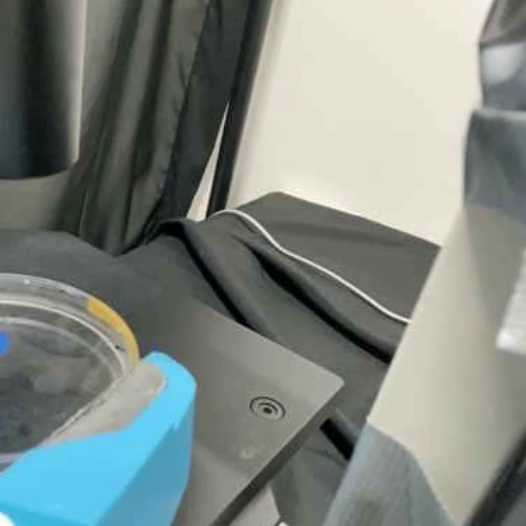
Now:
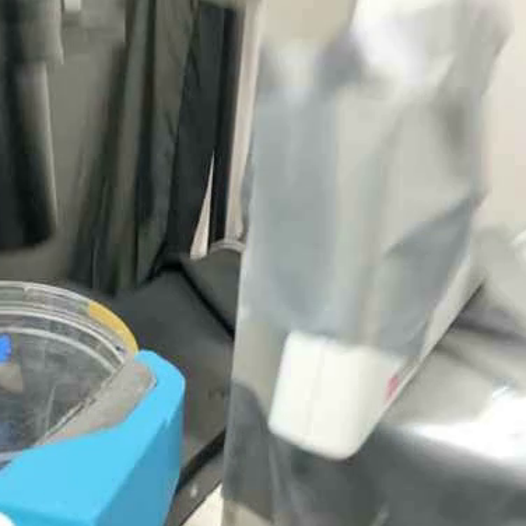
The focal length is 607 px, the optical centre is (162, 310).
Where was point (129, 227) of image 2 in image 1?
[124, 179]
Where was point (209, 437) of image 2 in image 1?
[254, 470]
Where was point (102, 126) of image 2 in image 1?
[108, 63]
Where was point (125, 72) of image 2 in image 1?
[139, 3]
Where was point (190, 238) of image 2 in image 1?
[189, 199]
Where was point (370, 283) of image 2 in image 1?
out of view
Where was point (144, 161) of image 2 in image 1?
[149, 109]
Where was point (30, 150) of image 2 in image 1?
[53, 29]
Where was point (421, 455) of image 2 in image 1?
out of view
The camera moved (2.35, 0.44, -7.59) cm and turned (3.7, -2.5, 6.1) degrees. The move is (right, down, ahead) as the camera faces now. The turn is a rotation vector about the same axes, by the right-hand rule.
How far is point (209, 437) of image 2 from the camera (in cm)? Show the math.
Same point in image 1: (254, 470)
Lens distortion: small
With the camera's turn undone = (254, 470) rotated by (-3.7, 2.5, -6.1) degrees = (302, 502)
Parallax in x = 302 - 209 = 93 px
Pixels from centre = 302 - 162 = 140 px
Depth = (focal length × move right - pixels from centre × move ahead) / parallax = (607 × 2.35 - 140 × (-7.59)) / 93 = (1426.45 - (-1062.6)) / 93 = 2489.05 / 93 = 26.8 cm
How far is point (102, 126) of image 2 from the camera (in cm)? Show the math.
Same point in image 1: (108, 63)
Lens distortion: small
With the camera's turn undone = (108, 63) rotated by (-3.7, 2.5, -6.1) degrees = (112, 114)
Parallax in y = 114 - 126 = -12 px
Pixels from centre = 114 - 310 = -196 px
Depth = (focal length × move down - pixels from centre × move ahead) / parallax = (607 × 0.44 - (-196) × (-7.59)) / (-12) = (267.08 - 1487.64) / (-12) = -1220.56 / (-12) = 101.7 cm
